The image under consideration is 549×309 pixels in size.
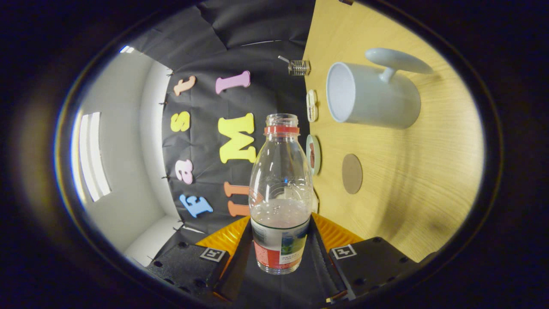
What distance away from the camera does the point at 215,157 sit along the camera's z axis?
99.9 centimetres

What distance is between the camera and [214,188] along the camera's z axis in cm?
104.7

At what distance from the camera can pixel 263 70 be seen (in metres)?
0.80

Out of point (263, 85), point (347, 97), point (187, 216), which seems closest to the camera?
point (347, 97)

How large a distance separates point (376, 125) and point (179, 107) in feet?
4.90

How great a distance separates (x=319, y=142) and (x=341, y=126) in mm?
219

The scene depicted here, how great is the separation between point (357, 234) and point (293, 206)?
24.1cm

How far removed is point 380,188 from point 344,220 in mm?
170

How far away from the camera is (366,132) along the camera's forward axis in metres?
0.22

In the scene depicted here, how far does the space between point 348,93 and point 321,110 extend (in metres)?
0.45

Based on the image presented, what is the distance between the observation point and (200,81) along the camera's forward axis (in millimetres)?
912

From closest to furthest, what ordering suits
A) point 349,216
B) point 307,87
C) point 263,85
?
point 349,216, point 307,87, point 263,85

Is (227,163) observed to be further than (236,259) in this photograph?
Yes

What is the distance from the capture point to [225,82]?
869mm

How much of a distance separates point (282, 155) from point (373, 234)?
0.756 ft

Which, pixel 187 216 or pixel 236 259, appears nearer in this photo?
pixel 236 259

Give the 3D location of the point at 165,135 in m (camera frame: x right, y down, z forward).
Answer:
(-1.200, -0.294, 1.116)

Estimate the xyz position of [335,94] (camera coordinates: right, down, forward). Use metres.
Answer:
(0.063, -0.083, 0.130)

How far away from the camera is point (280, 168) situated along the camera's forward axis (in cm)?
10.0

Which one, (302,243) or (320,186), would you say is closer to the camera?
(302,243)

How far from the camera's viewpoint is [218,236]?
87 millimetres

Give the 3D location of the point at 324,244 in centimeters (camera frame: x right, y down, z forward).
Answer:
(3.1, 6.5, 7.4)

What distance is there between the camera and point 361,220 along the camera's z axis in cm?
21.8
